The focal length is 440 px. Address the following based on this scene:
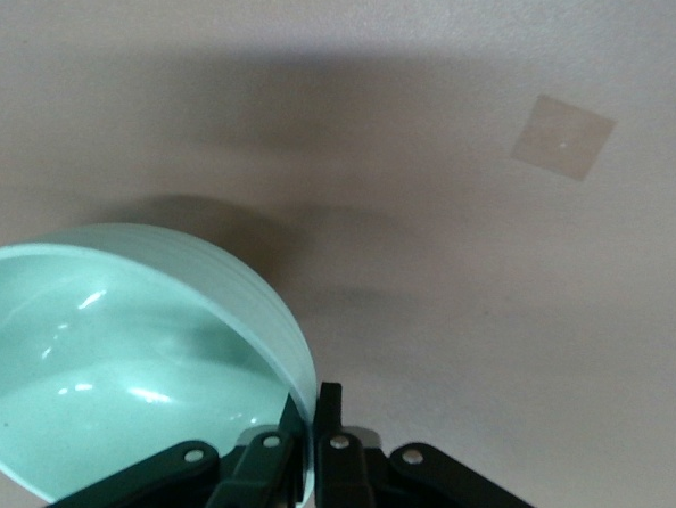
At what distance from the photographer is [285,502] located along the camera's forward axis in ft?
0.362

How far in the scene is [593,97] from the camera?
150 millimetres

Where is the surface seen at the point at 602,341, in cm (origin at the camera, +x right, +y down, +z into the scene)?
(11.9, 3.9, 19.5)

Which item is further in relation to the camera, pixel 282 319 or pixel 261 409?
pixel 261 409

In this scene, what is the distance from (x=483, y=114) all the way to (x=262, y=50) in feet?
0.270

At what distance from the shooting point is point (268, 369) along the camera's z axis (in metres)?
0.181

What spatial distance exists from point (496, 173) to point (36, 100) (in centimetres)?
18.2

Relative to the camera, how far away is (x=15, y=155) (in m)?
0.186

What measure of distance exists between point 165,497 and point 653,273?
19.1 cm

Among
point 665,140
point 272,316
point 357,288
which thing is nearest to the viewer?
point 272,316

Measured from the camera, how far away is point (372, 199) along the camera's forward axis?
0.177m

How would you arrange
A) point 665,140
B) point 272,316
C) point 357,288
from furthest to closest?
point 357,288 > point 665,140 > point 272,316

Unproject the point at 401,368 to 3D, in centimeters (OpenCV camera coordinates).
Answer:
(3.1, 5.6, 21.5)

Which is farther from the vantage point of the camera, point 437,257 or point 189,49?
point 437,257

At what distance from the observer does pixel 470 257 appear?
0.184 m

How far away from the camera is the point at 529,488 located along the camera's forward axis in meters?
0.244

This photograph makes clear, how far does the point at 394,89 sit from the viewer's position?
157 millimetres

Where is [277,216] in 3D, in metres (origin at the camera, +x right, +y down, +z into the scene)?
(-0.025, -0.016, 0.185)

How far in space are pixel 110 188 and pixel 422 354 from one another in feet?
0.518

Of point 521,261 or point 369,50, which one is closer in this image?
point 369,50

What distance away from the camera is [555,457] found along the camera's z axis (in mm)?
231

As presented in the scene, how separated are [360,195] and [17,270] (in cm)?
12.2

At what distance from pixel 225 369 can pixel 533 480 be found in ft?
0.596
